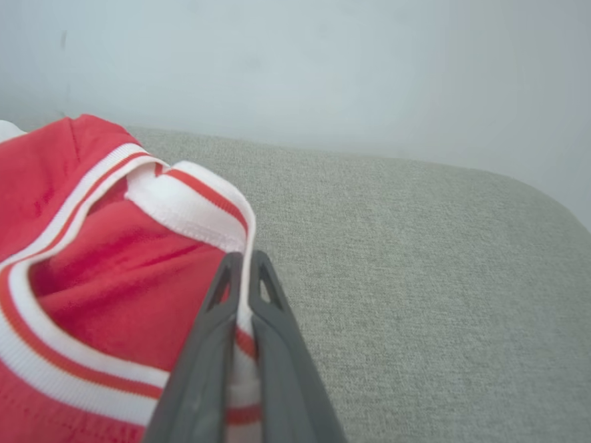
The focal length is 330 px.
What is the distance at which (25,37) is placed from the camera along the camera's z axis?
0.315 metres

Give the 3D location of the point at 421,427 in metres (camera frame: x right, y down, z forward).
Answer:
(0.050, 0.082, 0.127)

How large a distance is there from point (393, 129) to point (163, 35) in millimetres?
270

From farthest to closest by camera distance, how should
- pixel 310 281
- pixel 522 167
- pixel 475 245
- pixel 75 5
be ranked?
1. pixel 522 167
2. pixel 75 5
3. pixel 475 245
4. pixel 310 281

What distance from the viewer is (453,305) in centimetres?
17.6

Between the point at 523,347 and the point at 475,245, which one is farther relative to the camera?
the point at 475,245

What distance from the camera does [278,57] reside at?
35.0 cm

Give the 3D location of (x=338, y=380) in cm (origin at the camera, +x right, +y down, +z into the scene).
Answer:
(1.8, 6.5, 13.1)

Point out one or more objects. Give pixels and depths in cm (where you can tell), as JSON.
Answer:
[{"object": "pale wall", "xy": [296, 60], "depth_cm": 35.4}, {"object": "garment", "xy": [30, 267]}]

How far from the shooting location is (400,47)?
35.2 cm

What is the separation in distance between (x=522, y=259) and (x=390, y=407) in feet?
0.494

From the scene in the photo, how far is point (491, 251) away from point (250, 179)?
16.2cm

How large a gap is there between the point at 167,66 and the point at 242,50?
0.081 m

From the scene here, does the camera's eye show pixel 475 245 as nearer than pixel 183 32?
Yes

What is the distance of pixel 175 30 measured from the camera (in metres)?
0.326

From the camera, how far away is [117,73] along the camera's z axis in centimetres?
34.6

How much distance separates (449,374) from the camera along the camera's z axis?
0.481ft

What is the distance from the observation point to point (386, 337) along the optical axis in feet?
0.497
